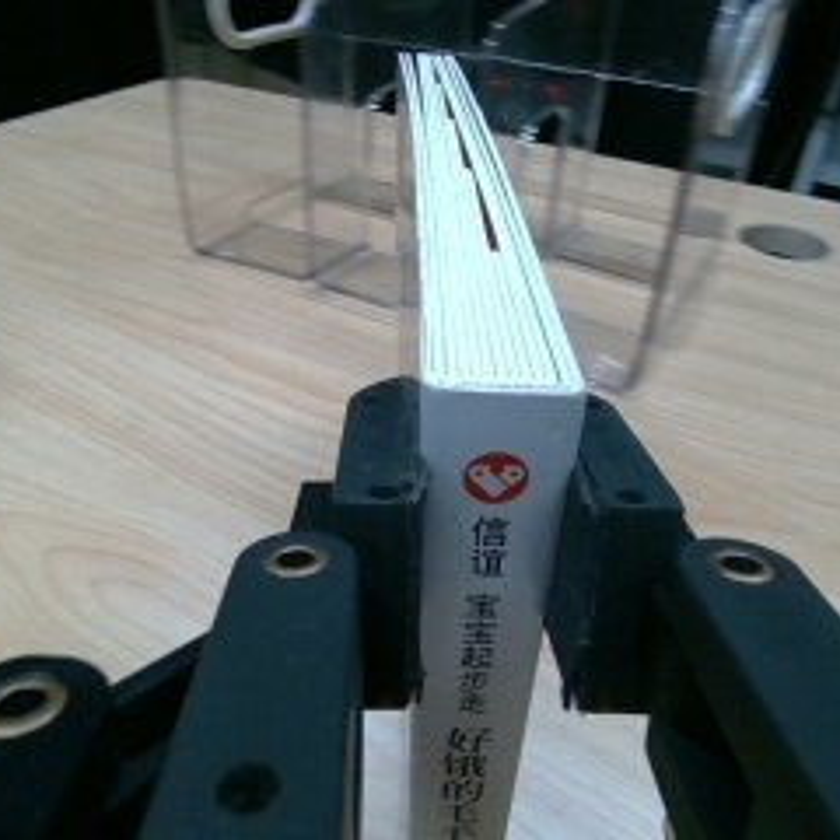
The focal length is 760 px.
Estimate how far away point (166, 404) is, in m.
0.29
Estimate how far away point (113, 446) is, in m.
0.27
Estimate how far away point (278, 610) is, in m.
0.06
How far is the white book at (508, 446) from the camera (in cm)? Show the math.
Real size ≈ 1.6 cm
Endpoints: (423, 448), (577, 446)
Apparent size = √((577 − 423)² + (448 − 446)²) = 154 px
Depth = focal length × real size / apparent size = 760 × 1.6 / 154 = 7.9 cm
